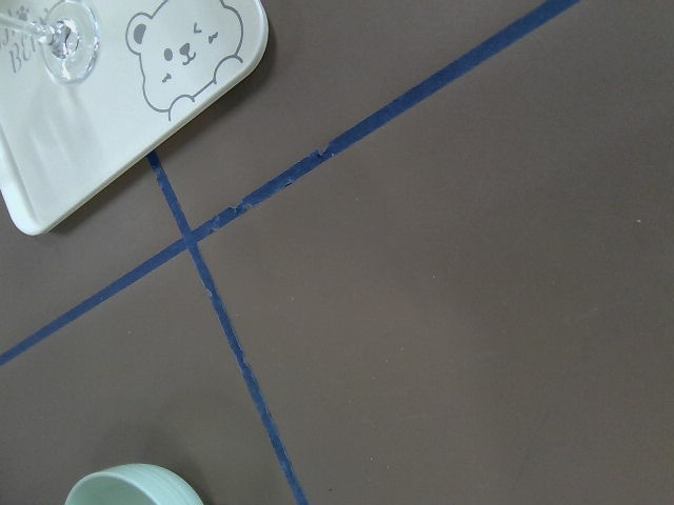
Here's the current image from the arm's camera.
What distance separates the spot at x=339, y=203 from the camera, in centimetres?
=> About 32.8 centimetres.
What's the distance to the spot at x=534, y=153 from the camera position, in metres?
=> Approximately 0.276 metres.
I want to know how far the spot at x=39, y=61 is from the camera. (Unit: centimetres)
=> It's 43.3 centimetres away.
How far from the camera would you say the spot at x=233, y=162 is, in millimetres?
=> It's roughly 360 millimetres from the lens.
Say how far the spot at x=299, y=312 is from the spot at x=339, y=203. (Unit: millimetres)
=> I'd say 84 millimetres.
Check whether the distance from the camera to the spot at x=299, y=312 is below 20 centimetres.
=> No
